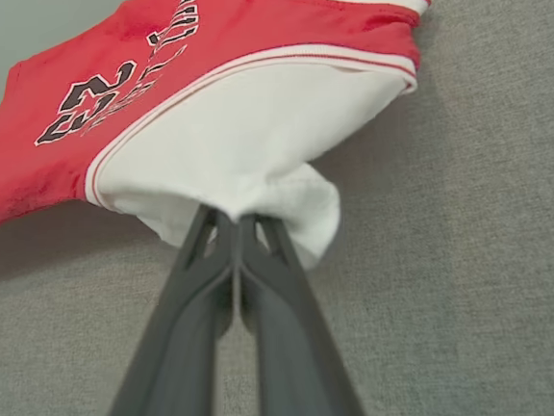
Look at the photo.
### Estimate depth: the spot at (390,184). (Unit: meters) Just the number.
0.207

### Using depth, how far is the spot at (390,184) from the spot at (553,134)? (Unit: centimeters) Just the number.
6.2

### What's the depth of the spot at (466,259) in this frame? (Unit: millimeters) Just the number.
182

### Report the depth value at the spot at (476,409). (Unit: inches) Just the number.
6.5

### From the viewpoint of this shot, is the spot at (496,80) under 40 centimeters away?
Yes

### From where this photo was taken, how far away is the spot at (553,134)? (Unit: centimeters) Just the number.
18.7

